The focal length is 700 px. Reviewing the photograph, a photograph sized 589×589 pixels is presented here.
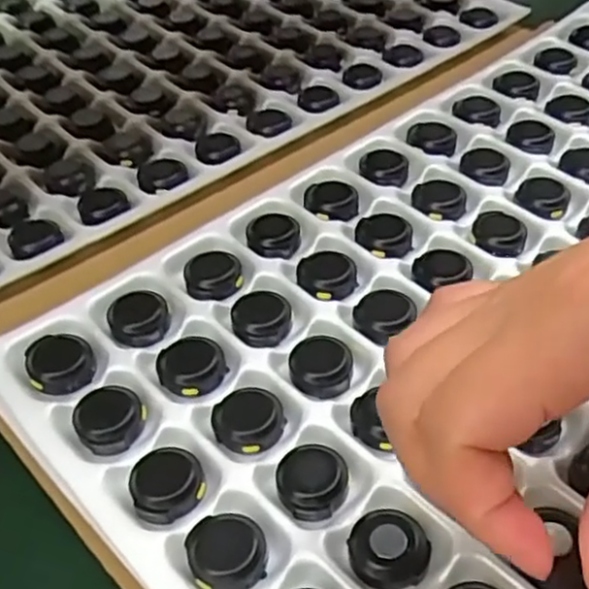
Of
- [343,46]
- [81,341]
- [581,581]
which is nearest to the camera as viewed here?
[581,581]

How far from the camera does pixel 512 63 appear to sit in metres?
0.505

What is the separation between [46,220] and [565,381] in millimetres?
347

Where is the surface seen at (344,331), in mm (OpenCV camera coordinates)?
(24, 18, 334)

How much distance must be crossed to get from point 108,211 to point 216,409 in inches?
6.76

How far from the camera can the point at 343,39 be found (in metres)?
0.580

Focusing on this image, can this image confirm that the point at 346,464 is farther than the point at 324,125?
No

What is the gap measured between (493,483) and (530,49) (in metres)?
0.443

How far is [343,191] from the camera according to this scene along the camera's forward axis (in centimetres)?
40.8

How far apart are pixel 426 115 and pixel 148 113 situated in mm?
190

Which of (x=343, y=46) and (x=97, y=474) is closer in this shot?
(x=97, y=474)

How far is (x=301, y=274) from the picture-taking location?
36.6cm

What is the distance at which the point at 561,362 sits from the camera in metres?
0.146

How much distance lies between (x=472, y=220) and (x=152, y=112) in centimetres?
24.3

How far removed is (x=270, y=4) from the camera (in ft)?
2.058

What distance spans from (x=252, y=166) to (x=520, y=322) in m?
0.327

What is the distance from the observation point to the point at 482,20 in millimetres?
580

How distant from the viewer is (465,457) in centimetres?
15.2

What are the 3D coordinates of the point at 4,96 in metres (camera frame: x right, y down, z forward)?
(-0.206, -0.139, 0.527)

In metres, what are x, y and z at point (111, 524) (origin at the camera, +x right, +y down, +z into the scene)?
(-0.070, 0.089, 0.266)

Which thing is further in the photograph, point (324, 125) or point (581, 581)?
point (324, 125)

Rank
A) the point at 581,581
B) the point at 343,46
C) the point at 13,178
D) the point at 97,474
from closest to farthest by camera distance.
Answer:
the point at 581,581
the point at 97,474
the point at 13,178
the point at 343,46

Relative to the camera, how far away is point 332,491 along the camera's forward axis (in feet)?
0.903
